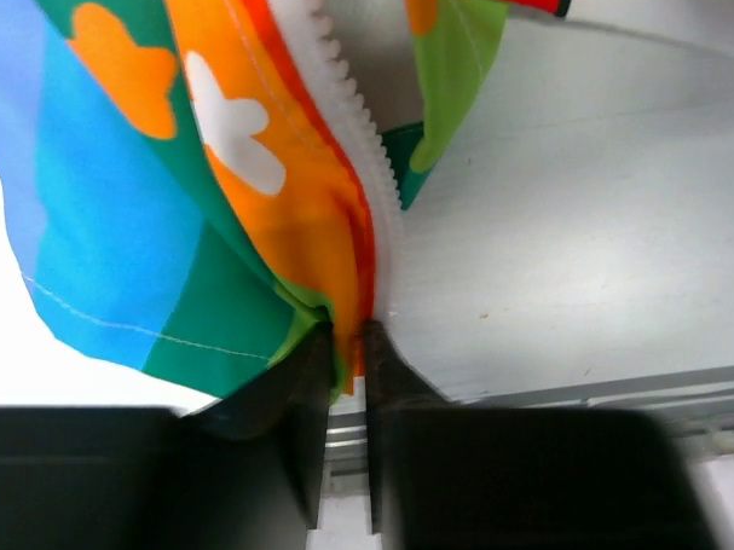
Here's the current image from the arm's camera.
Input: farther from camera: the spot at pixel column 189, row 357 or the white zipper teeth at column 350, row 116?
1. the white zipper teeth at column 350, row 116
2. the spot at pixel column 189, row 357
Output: 2
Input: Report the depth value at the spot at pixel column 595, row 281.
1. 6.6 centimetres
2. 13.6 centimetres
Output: 2
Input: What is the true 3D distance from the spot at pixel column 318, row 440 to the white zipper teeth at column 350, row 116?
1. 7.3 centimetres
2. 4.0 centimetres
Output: 1
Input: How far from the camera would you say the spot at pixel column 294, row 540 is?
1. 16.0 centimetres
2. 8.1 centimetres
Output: 2
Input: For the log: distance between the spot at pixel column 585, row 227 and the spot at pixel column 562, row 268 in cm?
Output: 1.3 centimetres
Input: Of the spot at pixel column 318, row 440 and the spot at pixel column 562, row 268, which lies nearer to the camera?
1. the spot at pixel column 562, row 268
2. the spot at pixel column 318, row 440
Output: 2
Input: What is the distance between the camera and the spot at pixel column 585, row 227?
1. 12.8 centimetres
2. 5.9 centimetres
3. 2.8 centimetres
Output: 1
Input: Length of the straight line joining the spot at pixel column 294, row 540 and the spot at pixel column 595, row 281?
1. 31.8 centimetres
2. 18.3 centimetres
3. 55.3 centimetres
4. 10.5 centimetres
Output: 4
